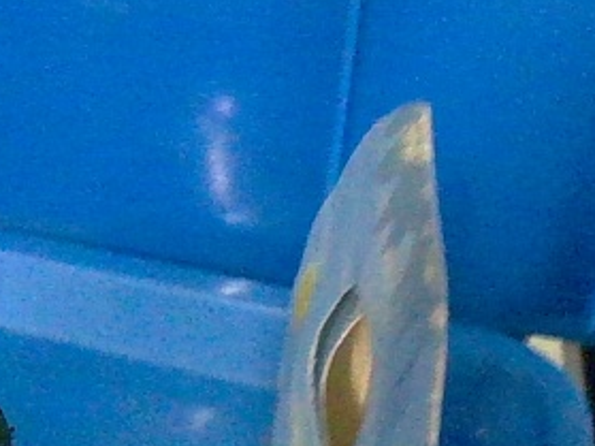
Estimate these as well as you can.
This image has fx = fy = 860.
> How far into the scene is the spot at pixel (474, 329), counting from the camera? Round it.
The camera is 30 centimeters from the spot at pixel (474, 329).
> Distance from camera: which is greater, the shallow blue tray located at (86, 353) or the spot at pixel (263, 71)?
the shallow blue tray located at (86, 353)
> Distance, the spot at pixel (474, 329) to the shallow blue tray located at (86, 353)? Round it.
approx 14 centimeters
